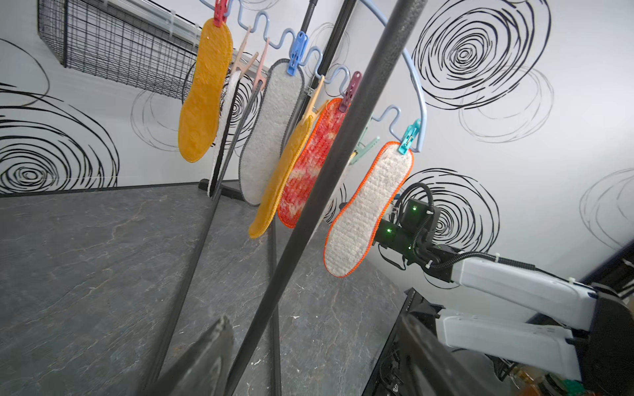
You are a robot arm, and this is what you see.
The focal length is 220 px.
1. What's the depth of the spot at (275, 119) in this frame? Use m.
0.386 m.
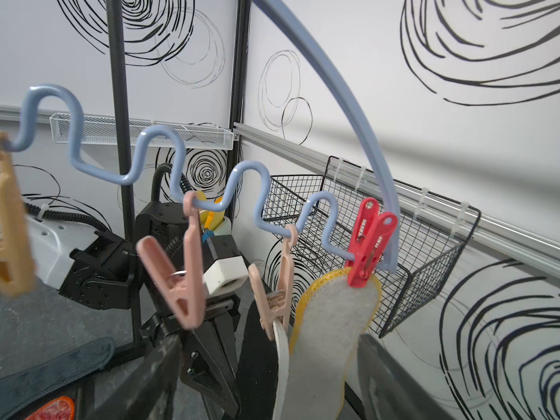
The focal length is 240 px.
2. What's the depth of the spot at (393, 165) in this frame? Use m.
0.416 m.
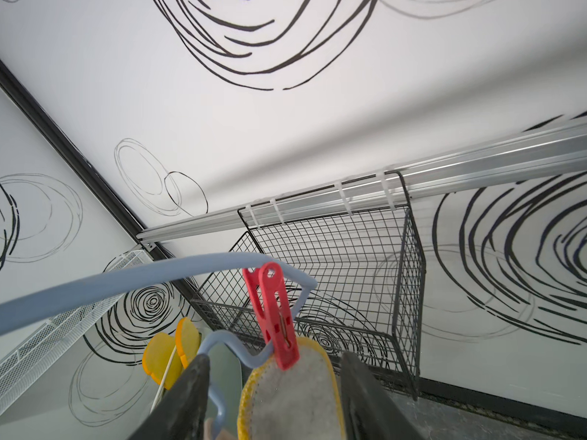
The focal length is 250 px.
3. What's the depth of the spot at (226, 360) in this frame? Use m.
0.617 m.
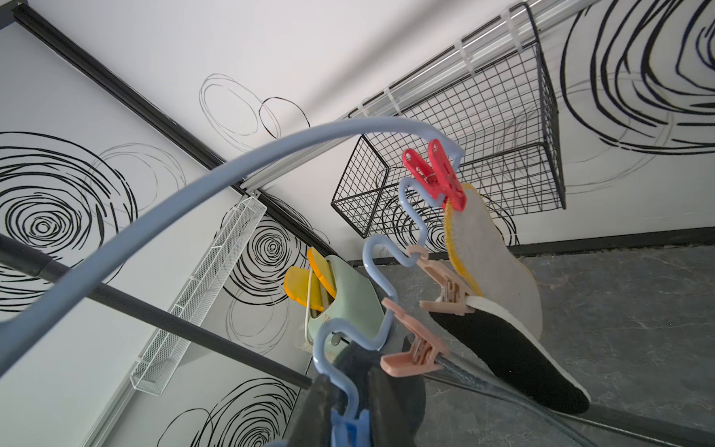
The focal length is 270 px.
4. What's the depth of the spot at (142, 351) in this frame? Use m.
0.585 m.
